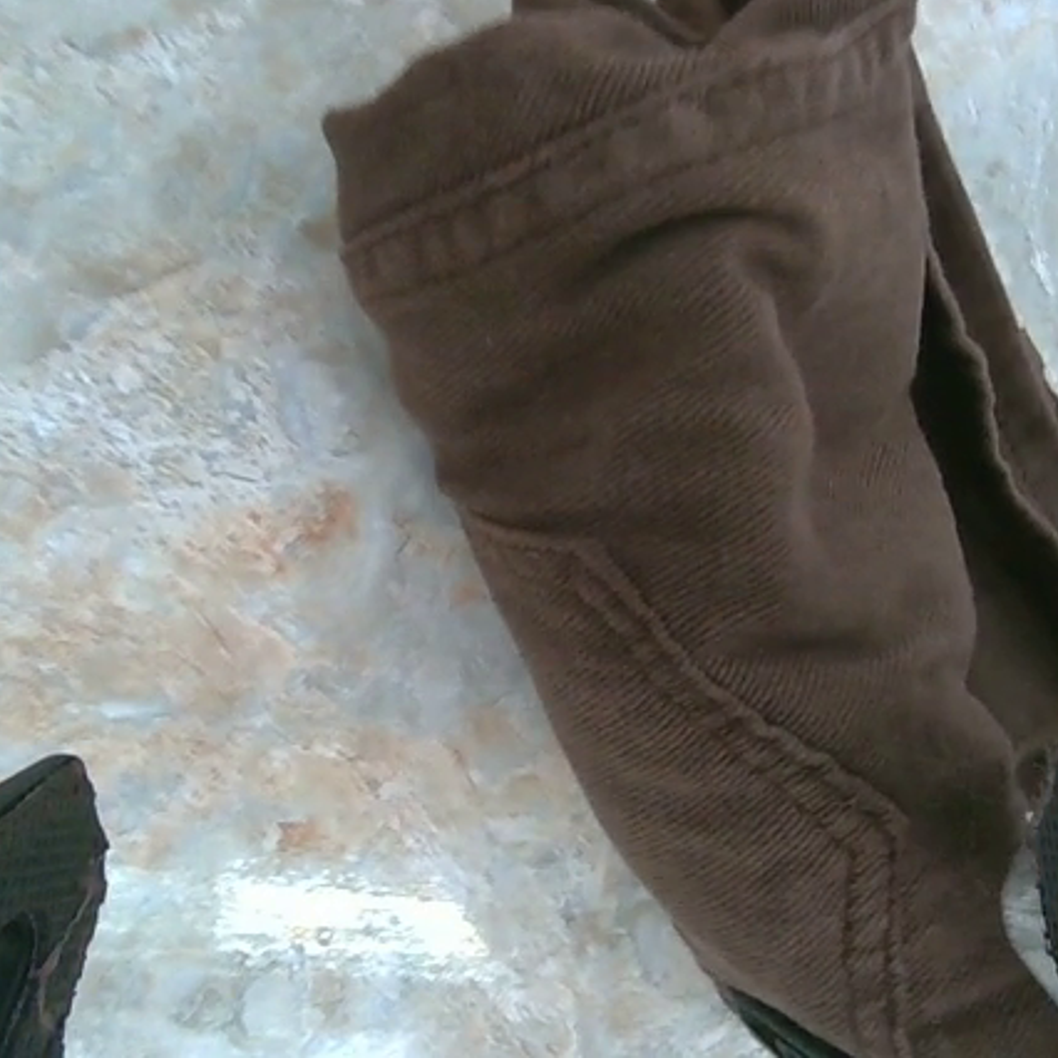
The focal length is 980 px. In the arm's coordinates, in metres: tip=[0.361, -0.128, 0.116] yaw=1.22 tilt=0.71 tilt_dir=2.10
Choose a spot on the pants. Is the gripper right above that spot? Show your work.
Pants: pixel (704, 413)
Where the gripper would land: (298, 671)
Gap right in the picture ≈ 0.041 m
Gap up in the picture ≈ 0.045 m
Picture right, in the arm's axes = (cos(yaw), sin(yaw)) = (cos(1.22), sin(1.22)) = (0.344, 0.939)
Picture up, in the arm's axes = (-sin(yaw), cos(yaw)) = (-0.939, 0.344)
Move = gap right * picture right + gap up * picture up = 0.041 * (0.344, 0.939) + 0.045 * (-0.939, 0.344) = (-0.028, 0.054) m
Goal = tip + move = (0.361, -0.128) + (-0.028, 0.054) = (0.333, -0.074) m
Distance to move = sqrt((-0.028)^2 + 0.054^2) = 0.061 m
Lined up (within 0.02 m)? 0.061 >= 0.02, so no
